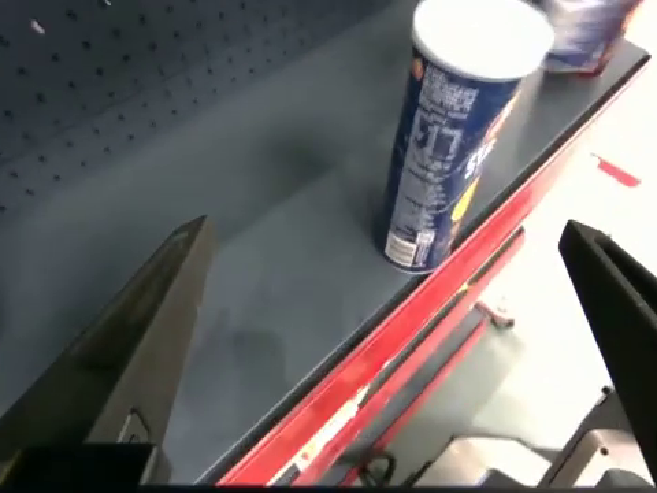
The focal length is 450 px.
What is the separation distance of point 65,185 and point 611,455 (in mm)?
574

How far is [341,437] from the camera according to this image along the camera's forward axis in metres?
0.717

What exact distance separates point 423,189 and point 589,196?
2.669ft

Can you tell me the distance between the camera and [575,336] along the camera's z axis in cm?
134.4

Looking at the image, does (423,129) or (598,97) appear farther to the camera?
(598,97)

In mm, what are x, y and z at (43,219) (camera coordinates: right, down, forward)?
(-249, -23, 404)

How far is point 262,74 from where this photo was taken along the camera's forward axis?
49.3 centimetres

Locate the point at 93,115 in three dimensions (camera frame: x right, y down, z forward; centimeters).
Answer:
(-20.1, -11.2, 39.6)

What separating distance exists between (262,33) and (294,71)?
61mm

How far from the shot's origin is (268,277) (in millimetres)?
382

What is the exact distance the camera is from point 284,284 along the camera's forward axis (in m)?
0.379

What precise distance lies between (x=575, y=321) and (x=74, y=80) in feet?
4.751

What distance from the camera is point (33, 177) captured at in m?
0.394

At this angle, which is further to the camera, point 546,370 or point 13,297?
point 546,370

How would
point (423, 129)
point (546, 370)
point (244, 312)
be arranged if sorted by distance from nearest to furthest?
point (423, 129)
point (244, 312)
point (546, 370)

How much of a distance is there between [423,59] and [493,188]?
0.242 meters

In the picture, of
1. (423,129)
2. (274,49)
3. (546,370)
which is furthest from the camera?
(546,370)

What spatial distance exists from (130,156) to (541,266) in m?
1.336

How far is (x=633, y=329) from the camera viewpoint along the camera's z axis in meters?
0.091

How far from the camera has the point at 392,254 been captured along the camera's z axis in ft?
1.236

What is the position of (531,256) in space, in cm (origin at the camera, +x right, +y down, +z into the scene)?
(67.0, 3.4, 142.9)

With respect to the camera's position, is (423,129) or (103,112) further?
(103,112)

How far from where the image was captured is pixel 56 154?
0.395 meters
